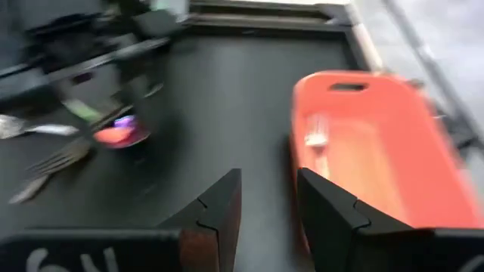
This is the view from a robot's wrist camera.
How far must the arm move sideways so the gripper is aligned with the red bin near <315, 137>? right 77 millimeters
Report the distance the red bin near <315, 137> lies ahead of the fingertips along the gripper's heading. 186 millimeters
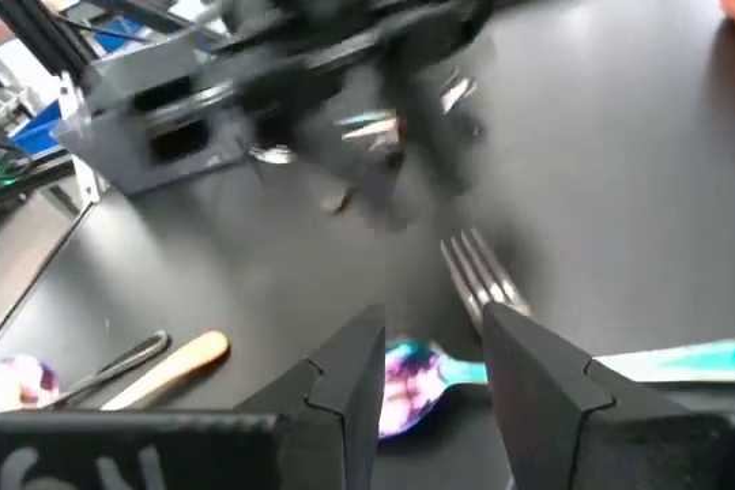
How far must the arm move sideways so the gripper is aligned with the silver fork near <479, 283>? right 37 millimeters
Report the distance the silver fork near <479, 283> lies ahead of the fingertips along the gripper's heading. 113 millimeters
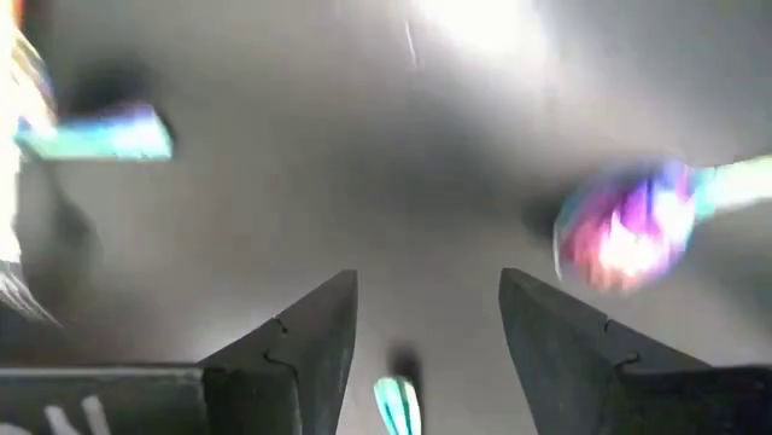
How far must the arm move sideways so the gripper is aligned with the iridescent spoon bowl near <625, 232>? right 88 millimeters
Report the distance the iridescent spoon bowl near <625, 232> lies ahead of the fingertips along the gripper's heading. 54 millimeters
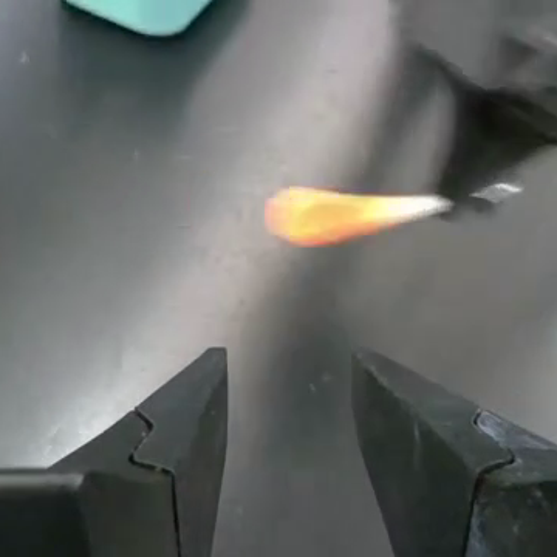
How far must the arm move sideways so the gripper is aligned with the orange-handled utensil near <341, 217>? right 55 millimeters
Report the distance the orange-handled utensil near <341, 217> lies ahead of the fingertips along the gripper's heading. 242 millimeters
